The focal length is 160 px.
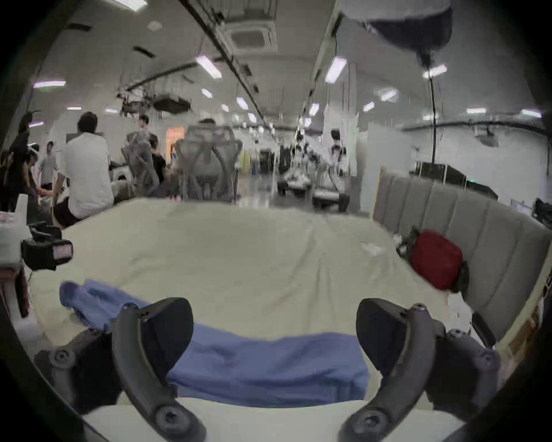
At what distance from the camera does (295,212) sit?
106.8 cm

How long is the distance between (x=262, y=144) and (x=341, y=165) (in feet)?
16.843

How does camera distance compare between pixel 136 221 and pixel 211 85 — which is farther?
pixel 211 85

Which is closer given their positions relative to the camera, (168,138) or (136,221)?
(136,221)

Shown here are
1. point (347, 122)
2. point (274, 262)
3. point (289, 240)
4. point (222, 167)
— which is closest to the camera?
point (274, 262)

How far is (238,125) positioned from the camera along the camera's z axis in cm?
658.3

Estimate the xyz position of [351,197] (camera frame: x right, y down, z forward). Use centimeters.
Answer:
(168.7, -53.6, 337.2)

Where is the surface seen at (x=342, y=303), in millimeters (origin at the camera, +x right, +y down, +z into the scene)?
(169, 207, 360)

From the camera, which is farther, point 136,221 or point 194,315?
point 136,221

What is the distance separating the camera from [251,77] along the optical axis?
534.2 centimetres

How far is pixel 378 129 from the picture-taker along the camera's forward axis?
7.622 ft

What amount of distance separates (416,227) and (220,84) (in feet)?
26.567

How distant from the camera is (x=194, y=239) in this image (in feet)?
1.950

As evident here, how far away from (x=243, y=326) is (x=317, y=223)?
71.4 cm

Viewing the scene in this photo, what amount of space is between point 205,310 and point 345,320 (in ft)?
1.029

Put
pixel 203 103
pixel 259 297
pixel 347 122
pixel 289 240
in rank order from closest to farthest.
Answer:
pixel 259 297 < pixel 289 240 < pixel 347 122 < pixel 203 103

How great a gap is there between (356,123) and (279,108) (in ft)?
16.247

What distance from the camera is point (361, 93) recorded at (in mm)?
4804

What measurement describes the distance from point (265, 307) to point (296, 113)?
26.380 feet

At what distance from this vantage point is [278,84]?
564.8 cm

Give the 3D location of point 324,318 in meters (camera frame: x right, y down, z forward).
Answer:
(0.108, 0.218, 0.317)

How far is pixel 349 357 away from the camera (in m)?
0.215

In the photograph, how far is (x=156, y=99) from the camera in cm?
395.7
